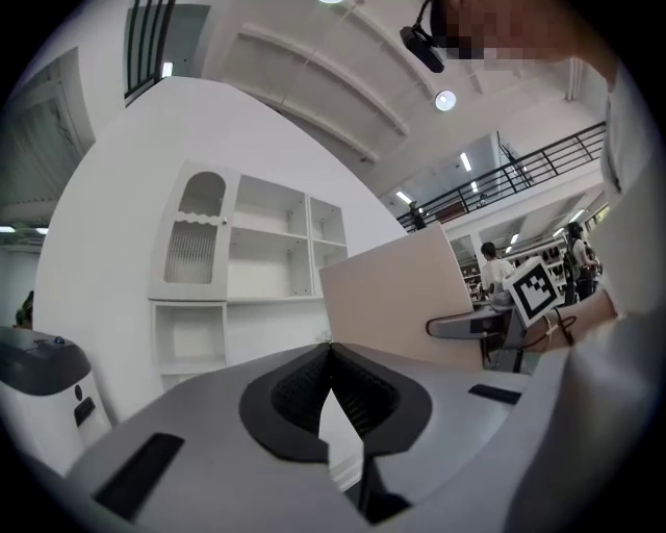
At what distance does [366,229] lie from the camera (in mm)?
1627

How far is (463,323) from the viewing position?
160mm

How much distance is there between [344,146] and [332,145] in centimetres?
44.1

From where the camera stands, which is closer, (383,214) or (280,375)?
(280,375)

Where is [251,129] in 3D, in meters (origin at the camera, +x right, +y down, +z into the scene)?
(-0.708, -1.199, 1.019)

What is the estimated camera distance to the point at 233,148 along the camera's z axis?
0.88 meters

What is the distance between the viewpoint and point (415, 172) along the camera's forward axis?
434.6 cm

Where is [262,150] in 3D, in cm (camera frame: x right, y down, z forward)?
(-56.6, -94.7, 104.4)

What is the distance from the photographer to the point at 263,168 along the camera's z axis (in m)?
1.01

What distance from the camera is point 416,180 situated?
16.180 feet

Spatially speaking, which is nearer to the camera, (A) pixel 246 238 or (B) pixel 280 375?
(B) pixel 280 375

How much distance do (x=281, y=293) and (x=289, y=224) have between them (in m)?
0.46

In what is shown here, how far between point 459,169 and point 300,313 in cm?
725.1

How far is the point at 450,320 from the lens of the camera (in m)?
0.18

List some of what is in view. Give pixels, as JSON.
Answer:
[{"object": "box", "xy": [401, 303]}]

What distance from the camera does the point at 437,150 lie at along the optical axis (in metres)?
3.77

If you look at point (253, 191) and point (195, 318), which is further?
point (253, 191)

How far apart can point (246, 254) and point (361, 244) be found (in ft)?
3.41
